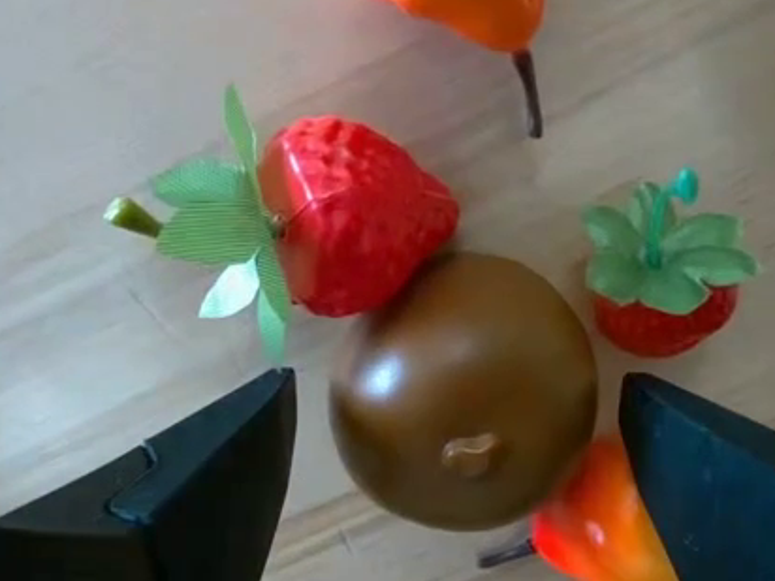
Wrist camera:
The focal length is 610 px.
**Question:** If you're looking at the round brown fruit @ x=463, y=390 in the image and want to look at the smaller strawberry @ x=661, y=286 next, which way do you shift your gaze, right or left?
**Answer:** right

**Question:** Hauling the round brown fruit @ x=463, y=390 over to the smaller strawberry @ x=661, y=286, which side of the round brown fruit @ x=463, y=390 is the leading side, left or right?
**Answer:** right

